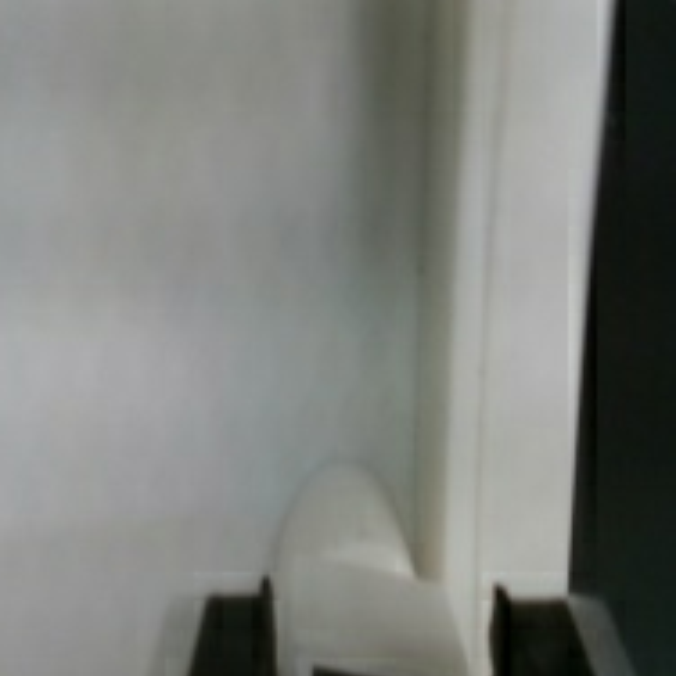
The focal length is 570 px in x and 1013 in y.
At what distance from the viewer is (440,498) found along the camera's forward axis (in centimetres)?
12.2

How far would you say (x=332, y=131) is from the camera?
0.430ft

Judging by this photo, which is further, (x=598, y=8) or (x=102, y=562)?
(x=102, y=562)

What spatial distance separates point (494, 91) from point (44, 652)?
12.6 cm

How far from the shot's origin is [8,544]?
0.135 meters

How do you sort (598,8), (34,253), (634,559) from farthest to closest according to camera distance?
(634,559) → (34,253) → (598,8)

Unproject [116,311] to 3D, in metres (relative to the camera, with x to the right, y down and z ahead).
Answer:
(-0.051, -0.003, 0.131)

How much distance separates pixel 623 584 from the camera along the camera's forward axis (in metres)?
0.157

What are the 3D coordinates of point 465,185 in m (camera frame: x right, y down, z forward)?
(0.025, -0.017, 0.109)

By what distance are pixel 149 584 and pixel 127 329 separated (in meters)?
0.036

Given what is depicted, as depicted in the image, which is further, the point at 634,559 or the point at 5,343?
the point at 634,559

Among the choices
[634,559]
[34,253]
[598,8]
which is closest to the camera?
[598,8]

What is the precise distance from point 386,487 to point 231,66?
0.068m

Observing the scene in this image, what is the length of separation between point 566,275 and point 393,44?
48 mm

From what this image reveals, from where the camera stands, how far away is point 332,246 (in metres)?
0.135

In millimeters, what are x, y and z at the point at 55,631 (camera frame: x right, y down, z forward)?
(-68, 40, 139)

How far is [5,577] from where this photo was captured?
0.446ft

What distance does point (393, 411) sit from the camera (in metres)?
0.141

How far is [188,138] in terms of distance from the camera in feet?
0.420

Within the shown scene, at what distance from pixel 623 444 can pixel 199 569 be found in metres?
0.112

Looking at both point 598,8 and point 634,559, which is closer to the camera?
point 598,8

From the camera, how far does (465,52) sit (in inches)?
4.23
